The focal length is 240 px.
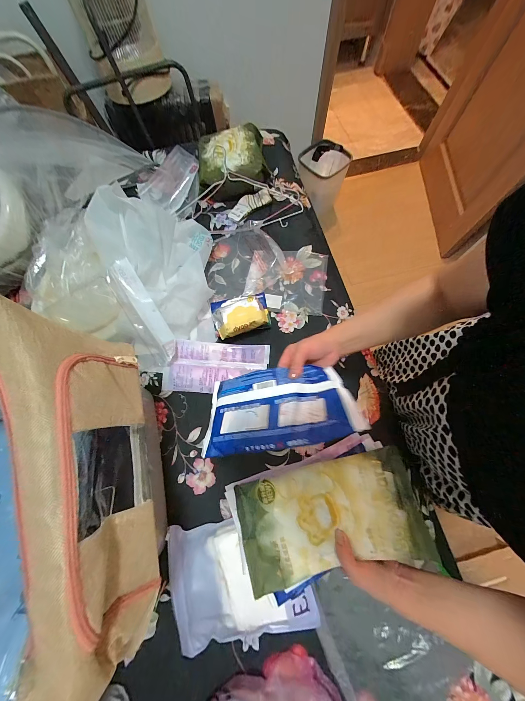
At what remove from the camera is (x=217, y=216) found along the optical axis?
797 millimetres

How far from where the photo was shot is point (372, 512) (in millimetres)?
325

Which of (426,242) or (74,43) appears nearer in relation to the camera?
(74,43)

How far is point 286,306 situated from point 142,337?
0.39 metres

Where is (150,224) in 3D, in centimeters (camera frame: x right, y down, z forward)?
(-25.8, -28.8, 54.9)

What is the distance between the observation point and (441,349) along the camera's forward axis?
50.6 cm

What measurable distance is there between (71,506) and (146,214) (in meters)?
0.57

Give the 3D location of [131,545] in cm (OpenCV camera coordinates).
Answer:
(-15.4, 22.8, 28.1)

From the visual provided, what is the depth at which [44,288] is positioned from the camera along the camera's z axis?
24.27 inches

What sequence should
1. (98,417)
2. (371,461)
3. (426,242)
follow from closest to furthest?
(98,417) < (371,461) < (426,242)

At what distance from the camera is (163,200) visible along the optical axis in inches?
31.71

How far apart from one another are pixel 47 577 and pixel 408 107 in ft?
9.27

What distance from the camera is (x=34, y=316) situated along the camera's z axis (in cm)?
25.0

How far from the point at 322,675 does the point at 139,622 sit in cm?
41.4

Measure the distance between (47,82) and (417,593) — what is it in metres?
1.43

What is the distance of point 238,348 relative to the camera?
63.0cm

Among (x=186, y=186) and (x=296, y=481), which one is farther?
(x=186, y=186)

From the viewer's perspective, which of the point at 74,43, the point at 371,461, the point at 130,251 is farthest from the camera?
the point at 74,43

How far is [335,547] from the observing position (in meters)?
0.34

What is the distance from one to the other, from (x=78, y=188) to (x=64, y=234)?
21.0cm

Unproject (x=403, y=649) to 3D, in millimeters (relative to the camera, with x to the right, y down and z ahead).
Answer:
(258, 545, 437)

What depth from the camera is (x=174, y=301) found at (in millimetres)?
595

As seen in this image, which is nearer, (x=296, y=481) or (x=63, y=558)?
(x=63, y=558)
